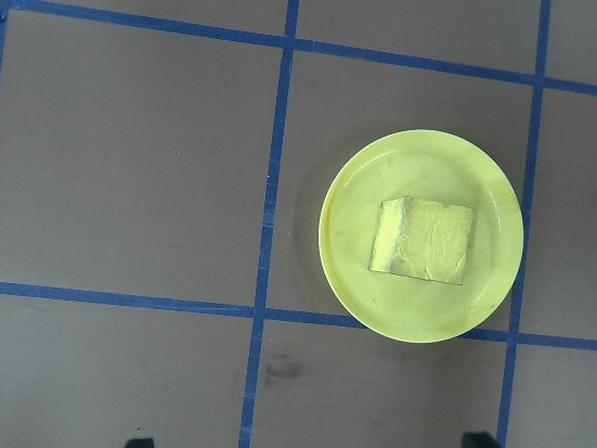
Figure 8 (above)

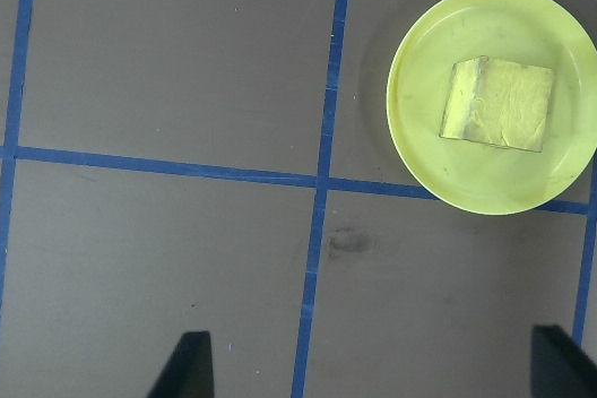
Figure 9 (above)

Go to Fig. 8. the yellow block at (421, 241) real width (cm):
8
